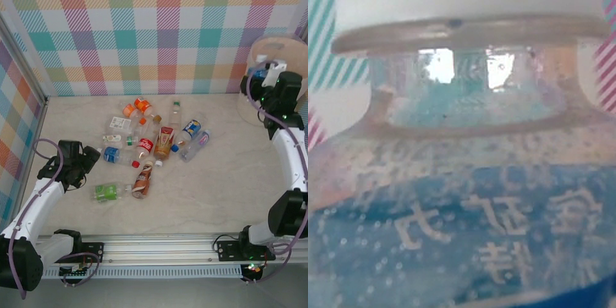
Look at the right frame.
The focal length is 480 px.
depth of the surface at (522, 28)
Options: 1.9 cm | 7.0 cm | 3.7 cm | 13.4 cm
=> 7.0 cm
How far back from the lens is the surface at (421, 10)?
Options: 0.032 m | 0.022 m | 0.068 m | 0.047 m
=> 0.068 m
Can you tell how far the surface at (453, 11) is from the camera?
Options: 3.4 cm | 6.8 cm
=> 6.8 cm
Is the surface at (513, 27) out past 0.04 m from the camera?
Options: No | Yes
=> Yes
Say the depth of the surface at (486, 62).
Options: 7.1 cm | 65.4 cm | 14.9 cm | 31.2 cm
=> 7.1 cm
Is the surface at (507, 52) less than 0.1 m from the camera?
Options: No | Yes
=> Yes
